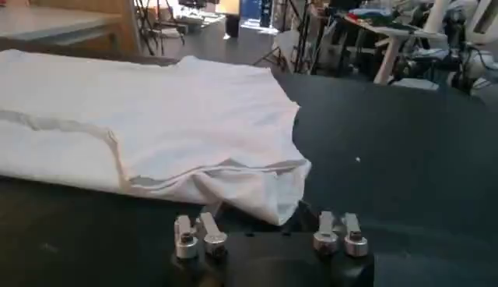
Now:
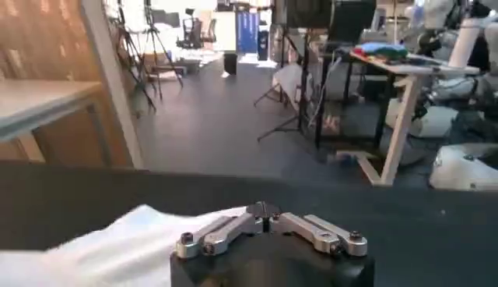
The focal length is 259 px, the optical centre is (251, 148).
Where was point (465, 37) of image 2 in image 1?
[439, 7]
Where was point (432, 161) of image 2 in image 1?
hidden
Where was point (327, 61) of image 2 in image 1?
[324, 24]
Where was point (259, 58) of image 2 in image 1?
[261, 24]
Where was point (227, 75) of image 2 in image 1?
[228, 37]
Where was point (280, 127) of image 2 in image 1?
hidden
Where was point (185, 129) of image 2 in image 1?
hidden
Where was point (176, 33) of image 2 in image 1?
out of view
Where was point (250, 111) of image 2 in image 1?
hidden
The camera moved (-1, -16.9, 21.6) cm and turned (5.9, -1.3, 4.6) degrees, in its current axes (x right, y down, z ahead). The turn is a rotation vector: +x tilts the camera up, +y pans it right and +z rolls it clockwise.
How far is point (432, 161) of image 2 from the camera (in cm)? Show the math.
Same point in image 1: hidden, so can't triangulate
Depth ≈ 194.3 cm
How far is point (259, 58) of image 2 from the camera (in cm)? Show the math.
Same point in image 1: (261, 24)
Lens distortion: small
Without the rotation = (261, 24) rotated by (-5.9, 1.3, -4.6) degrees = (258, 55)
Parallax in y = 55 - 58 = -3 px, too small to triangulate
Depth ≈ 635.0 cm
